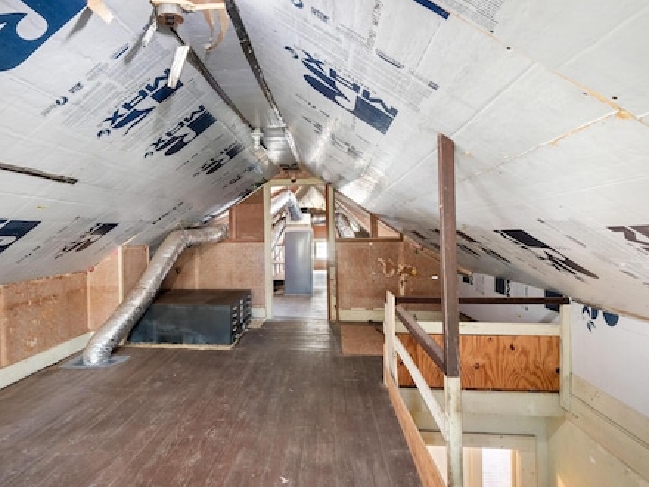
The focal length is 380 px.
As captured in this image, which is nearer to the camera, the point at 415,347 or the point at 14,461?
the point at 14,461

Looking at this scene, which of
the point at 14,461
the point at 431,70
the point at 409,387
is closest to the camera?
the point at 431,70

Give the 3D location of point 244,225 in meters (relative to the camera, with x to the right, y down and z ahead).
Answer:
(-1.48, -0.33, 6.59)

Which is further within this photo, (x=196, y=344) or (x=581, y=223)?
(x=196, y=344)

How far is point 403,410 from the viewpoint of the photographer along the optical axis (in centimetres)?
288

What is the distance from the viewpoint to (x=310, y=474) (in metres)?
2.34

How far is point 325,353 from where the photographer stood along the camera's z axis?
4.78m

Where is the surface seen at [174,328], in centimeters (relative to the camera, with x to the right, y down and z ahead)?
(-204, 114, 483)

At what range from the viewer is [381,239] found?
642 centimetres

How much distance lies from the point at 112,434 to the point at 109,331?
6.22ft

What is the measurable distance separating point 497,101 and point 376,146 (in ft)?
4.17

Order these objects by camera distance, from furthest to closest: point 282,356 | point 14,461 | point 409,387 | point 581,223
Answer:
point 282,356 → point 409,387 → point 14,461 → point 581,223

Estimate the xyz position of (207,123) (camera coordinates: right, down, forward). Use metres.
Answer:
(-1.04, -1.04, 3.15)

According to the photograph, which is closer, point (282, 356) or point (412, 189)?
point (412, 189)

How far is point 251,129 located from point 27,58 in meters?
2.51

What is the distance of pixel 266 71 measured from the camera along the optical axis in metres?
2.52

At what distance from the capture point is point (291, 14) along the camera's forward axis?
5.06ft

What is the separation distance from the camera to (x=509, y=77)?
1.14m

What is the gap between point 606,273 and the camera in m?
2.35

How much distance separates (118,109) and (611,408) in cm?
400

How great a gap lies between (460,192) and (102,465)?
279 cm

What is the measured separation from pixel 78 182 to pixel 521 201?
2.75 meters

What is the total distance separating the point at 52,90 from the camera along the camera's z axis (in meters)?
1.66
